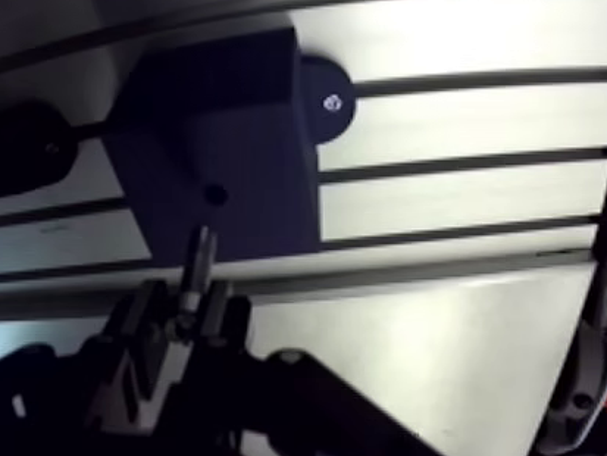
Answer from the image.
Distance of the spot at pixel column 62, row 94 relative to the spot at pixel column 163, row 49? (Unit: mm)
63
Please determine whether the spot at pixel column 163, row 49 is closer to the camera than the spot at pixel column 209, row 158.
no
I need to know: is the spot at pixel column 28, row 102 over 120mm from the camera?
yes
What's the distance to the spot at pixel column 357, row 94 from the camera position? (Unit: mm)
270
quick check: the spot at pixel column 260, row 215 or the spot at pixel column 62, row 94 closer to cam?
spot at pixel column 260, row 215
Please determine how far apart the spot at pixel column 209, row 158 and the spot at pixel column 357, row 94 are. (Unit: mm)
96
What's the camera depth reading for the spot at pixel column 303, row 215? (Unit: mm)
226
